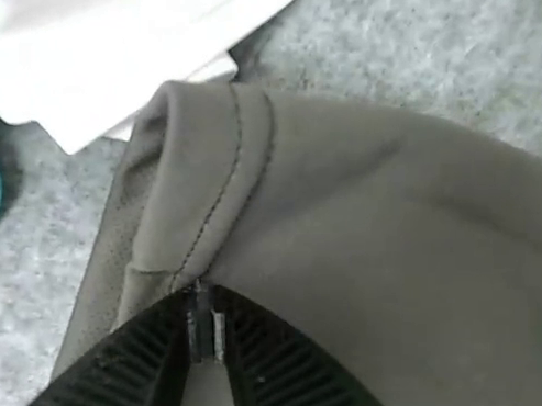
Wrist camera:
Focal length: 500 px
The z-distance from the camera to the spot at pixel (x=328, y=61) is 112 millimeters.
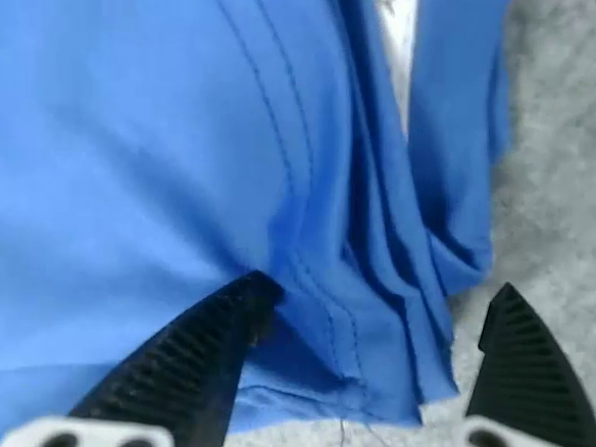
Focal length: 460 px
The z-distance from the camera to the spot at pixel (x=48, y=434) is 74 millimeters.
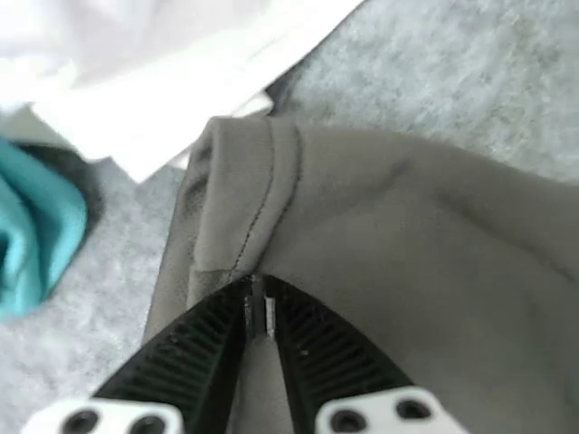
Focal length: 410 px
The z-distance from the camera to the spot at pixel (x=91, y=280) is 122 millimeters.
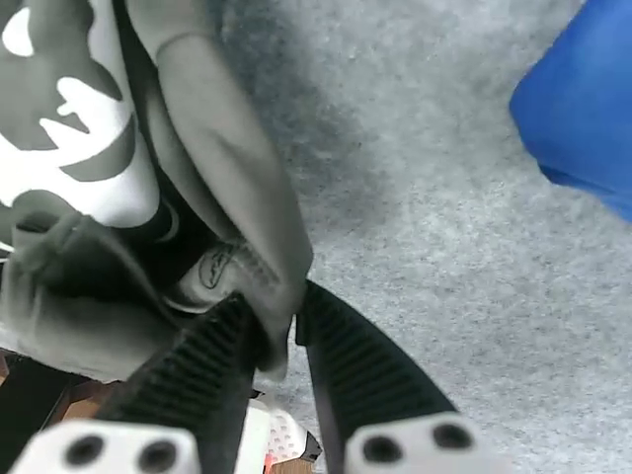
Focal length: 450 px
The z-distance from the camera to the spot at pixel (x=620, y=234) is 168 millimeters.
